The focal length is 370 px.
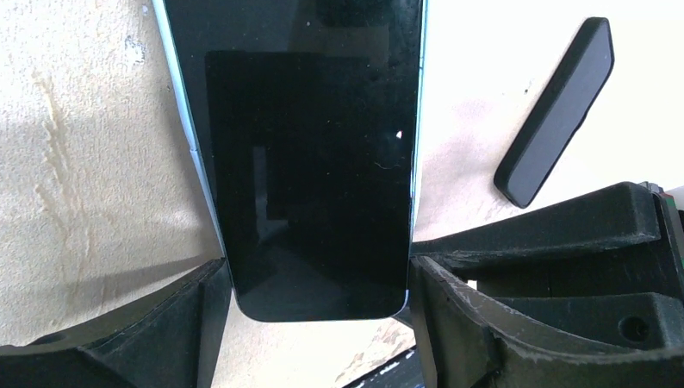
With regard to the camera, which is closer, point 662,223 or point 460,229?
point 662,223

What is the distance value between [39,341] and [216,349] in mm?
64

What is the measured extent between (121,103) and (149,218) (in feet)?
0.134

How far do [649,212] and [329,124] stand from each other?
11.7 centimetres

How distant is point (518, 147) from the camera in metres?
0.287

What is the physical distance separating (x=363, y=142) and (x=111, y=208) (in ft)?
0.281

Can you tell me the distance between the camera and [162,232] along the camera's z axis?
0.135 meters

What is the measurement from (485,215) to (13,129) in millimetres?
304

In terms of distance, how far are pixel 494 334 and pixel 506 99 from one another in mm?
224

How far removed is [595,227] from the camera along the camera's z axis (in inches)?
5.35

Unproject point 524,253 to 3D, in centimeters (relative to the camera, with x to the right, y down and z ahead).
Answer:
(7.4, 2.4, 15.0)

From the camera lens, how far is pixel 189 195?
0.448ft

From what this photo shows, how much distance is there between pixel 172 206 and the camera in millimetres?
134

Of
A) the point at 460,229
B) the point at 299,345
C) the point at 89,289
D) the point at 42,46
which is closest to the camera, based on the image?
the point at 42,46

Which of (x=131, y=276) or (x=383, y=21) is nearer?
(x=383, y=21)

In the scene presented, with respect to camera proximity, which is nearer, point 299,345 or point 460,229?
point 299,345

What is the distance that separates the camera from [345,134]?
0.119 m

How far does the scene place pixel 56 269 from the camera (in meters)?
0.117

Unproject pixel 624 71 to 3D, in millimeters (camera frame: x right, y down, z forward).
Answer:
(301, -129, 393)

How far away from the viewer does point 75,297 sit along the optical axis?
125mm

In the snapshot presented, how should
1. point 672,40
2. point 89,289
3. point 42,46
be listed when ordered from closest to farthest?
point 42,46
point 89,289
point 672,40

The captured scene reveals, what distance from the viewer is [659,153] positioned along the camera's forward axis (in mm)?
573

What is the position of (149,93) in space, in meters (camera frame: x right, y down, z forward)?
(-0.060, -0.031, 0.114)
